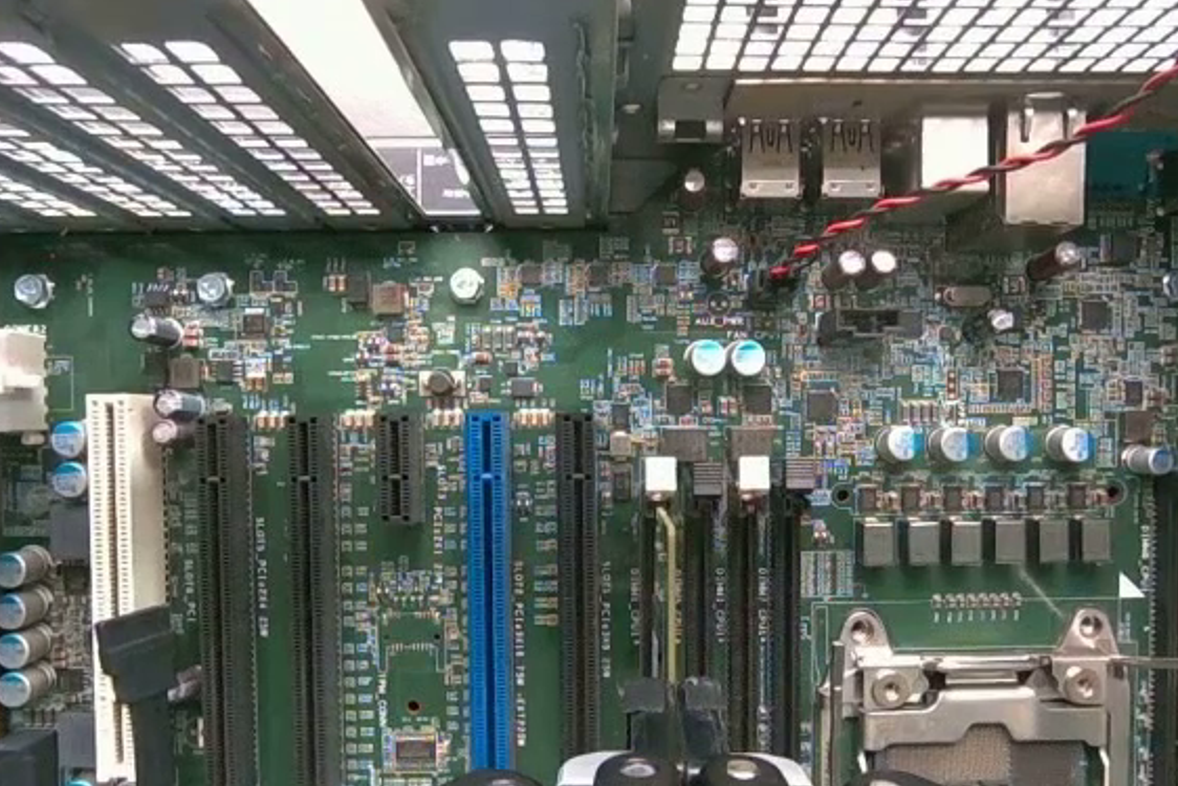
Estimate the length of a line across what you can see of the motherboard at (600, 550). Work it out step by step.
True span ~ 26.6 cm
Opposite edges: (42, 582), (1154, 519)
Apparent span = sqrt((1154 - 42)**2 + (582 - 519)**2) = 1114 px
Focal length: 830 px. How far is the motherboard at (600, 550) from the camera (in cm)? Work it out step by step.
Distance from the camera = focal length * true span / apparent span = 830 * 26.6 / 1114 = 19.8 cm
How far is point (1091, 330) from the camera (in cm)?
19.8
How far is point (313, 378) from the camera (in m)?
0.19
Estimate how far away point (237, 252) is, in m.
0.19
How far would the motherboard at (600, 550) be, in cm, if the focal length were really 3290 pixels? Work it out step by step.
Distance from the camera = focal length * true span / apparent span = 3290 * 26.6 / 1114 = 78.6 cm
